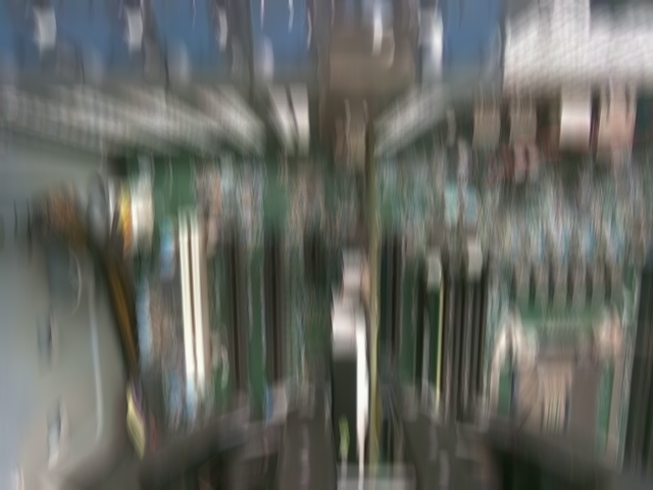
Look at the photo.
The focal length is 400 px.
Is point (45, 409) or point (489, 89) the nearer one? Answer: point (489, 89)
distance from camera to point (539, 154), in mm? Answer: 204
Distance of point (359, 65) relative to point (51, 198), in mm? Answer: 122
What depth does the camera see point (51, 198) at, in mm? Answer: 146
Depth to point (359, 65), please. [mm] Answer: 95
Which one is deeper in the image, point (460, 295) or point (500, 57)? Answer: point (460, 295)
